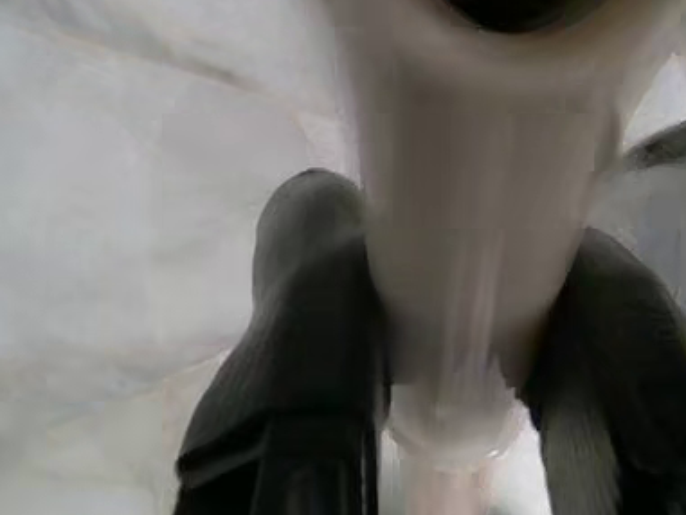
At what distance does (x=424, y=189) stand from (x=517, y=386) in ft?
0.115

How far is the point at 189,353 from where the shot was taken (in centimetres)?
73.1

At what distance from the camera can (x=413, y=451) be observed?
0.106 m

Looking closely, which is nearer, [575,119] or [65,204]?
[575,119]

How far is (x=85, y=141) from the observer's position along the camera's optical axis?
683mm

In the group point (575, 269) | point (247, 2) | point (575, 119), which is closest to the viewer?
point (575, 119)

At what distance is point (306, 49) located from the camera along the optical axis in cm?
60.8

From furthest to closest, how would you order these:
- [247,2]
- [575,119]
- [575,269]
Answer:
[247,2] → [575,269] → [575,119]

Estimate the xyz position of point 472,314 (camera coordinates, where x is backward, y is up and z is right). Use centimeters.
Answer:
(-7.2, -0.6, 1.3)

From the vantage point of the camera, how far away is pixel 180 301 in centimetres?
71.0

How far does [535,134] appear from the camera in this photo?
55 mm

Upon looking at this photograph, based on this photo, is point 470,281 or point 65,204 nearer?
point 470,281

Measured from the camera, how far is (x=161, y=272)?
0.704 metres

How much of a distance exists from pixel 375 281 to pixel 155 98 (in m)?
0.617

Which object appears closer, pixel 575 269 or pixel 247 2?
pixel 575 269

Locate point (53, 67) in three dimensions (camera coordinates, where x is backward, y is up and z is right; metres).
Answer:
(-0.666, 0.173, -0.262)

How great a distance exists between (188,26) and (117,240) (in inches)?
8.45

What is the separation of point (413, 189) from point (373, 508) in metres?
0.031

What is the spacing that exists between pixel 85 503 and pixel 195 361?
0.261 m

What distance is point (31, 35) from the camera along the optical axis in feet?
2.166

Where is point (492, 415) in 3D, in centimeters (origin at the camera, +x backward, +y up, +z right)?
(-9.1, -2.0, 1.9)

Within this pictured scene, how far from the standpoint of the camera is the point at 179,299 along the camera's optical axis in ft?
2.327
